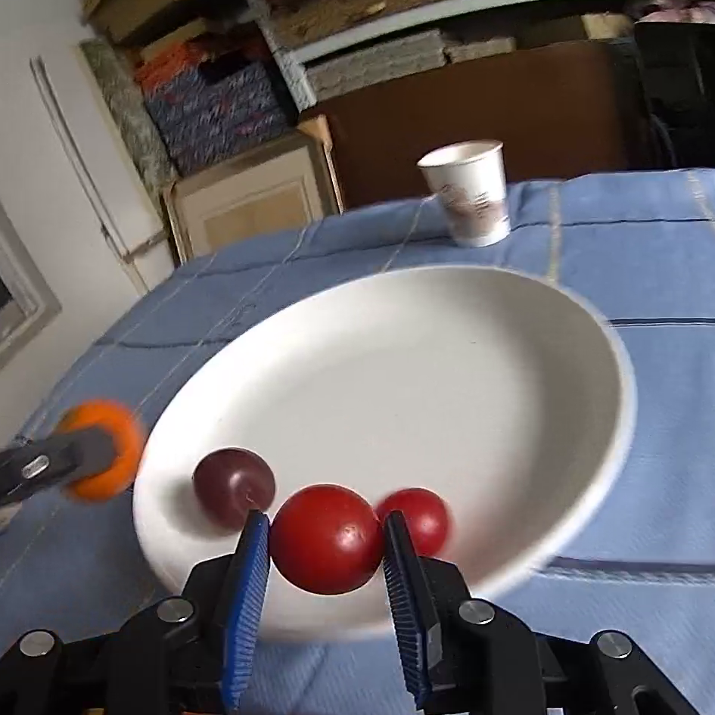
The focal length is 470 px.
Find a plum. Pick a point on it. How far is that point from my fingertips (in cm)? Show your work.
Where the fingertips would meet: pixel (331, 534), depth ≈ 12.9 cm
Plum: pixel (234, 481), depth ≈ 20.5 cm
Forward = object depth - fingertip depth = 20.5 - 12.9 = 7.6 cm
Right of the fingertips ≈ -4.3 cm
Down from the fingertips ≈ -0.3 cm
Distance = √(forward² + right² + down²) = √(7.6² + (-4.3)² + (-0.3)²) = 8.7 cm
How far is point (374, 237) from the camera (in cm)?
48.5
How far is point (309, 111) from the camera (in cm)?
114.5
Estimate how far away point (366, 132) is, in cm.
111.7
